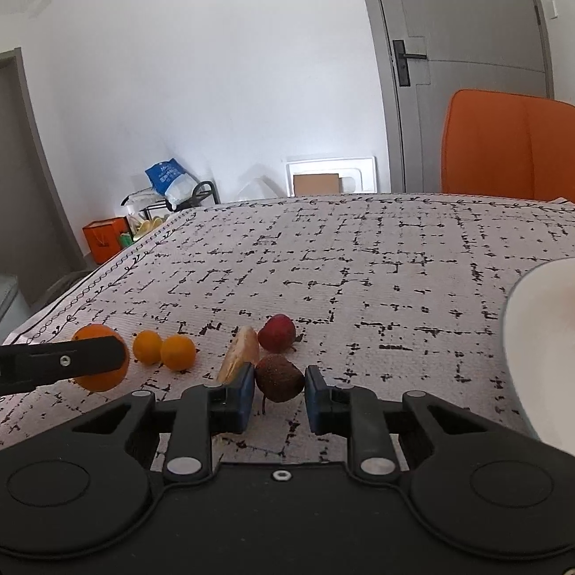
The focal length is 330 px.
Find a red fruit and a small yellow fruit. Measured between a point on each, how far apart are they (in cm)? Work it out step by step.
Red fruit: at (278, 334), depth ≈ 20.4 cm
Small yellow fruit: at (148, 342), depth ≈ 22.0 cm
Gap across the image ≈ 9.3 cm
Depth gap = 22.0 - 20.4 = 1.6 cm
Straight-line distance = √(gap across the image² + depth gap²) = √(9.3² + 1.6²) = 9.4 cm
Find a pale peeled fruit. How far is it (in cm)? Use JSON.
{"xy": [244, 350], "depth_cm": 17.9}
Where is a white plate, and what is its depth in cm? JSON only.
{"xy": [558, 288], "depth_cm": 16.2}
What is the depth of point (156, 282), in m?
0.33
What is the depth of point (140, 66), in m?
1.53
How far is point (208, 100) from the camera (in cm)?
158.4
